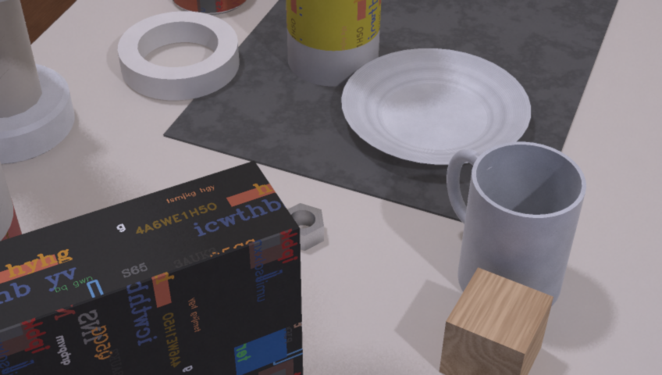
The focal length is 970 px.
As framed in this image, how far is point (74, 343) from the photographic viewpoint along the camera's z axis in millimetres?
465

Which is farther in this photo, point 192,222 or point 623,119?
point 623,119

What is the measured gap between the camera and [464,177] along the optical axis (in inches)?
32.17

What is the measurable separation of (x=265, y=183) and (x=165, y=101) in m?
0.41

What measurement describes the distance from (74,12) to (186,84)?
20.1 cm

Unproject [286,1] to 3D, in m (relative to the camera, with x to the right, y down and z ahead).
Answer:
(-0.040, -0.170, 0.888)

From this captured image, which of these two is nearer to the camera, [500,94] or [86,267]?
[86,267]

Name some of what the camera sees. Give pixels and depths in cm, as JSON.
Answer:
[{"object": "cube", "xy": [494, 327], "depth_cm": 63.2}]

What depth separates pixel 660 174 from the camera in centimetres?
82.5

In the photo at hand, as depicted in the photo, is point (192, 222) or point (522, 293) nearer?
point (192, 222)

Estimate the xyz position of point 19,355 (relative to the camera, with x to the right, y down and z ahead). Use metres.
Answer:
(-0.145, 0.078, 0.453)

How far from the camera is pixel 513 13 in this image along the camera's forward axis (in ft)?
3.29

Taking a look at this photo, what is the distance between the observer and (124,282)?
46.0 cm

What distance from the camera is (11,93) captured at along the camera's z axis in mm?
809

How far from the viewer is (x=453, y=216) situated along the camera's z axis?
782 millimetres

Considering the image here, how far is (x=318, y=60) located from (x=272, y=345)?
40.9 centimetres

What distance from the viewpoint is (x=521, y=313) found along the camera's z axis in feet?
2.10

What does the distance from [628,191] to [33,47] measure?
0.58 meters
